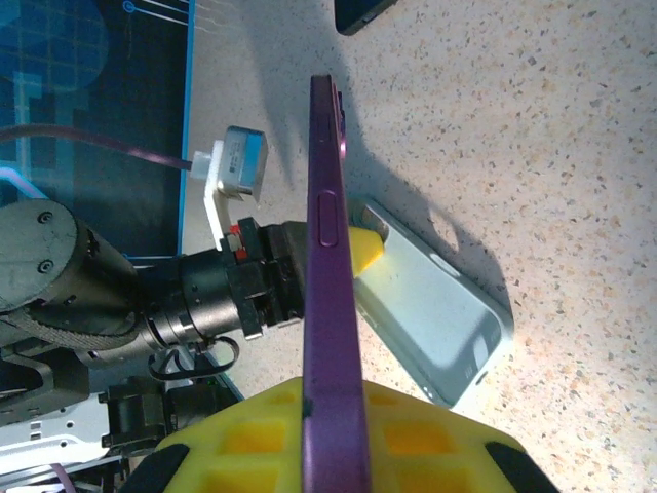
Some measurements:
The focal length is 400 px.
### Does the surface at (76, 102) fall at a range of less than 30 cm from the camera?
No

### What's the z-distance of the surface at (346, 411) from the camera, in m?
0.060 m

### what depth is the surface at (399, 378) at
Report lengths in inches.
10.7 in

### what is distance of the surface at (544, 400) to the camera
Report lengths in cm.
19.1 cm

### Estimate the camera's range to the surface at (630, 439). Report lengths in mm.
162 mm

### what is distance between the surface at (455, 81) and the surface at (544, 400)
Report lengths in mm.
178 mm

